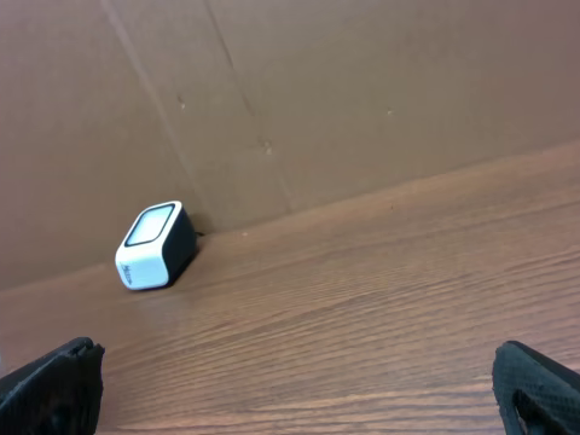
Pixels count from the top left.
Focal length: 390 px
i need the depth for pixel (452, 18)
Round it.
49 centimeters

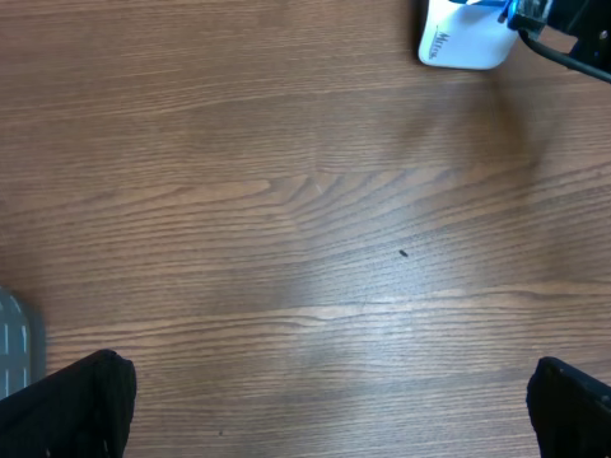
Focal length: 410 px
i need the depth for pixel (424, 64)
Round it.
43 centimeters

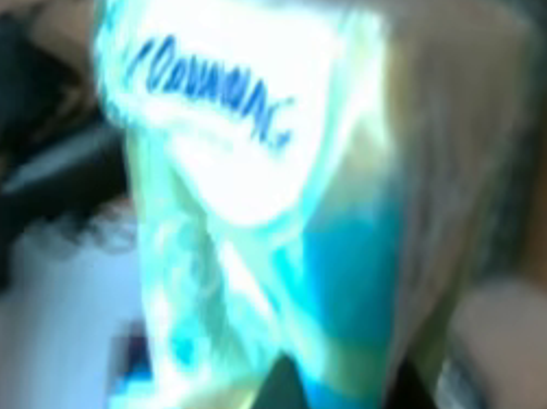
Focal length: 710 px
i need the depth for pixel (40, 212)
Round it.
42 centimeters

